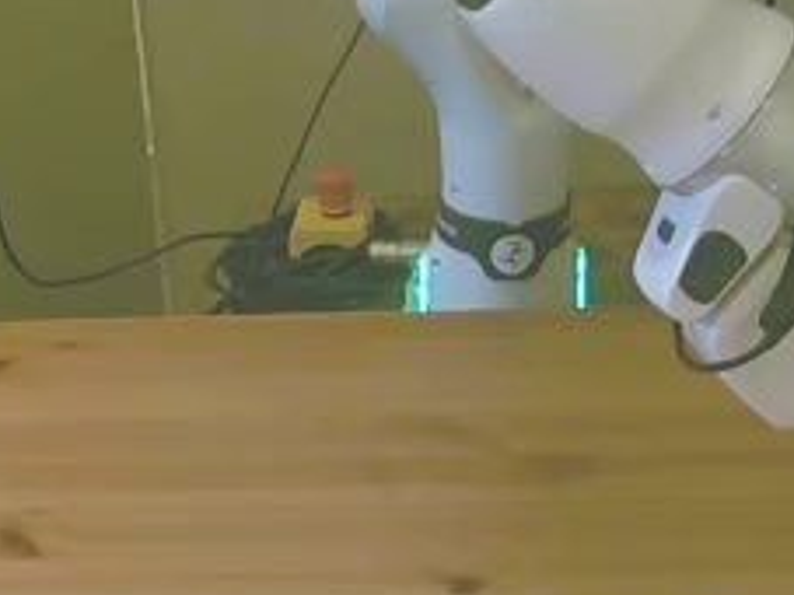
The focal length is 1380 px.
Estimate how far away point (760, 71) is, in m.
0.560
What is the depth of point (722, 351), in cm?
61.6
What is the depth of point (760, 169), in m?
0.571
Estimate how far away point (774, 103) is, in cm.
56.1
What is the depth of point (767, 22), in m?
0.571
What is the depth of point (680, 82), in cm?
56.1
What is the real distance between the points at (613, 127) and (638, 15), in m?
0.050
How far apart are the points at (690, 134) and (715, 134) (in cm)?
1.0
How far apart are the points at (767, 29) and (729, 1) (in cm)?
2.0
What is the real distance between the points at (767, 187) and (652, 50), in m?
0.077
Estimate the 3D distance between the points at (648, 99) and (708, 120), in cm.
2.6
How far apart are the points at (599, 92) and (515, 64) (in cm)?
3.8
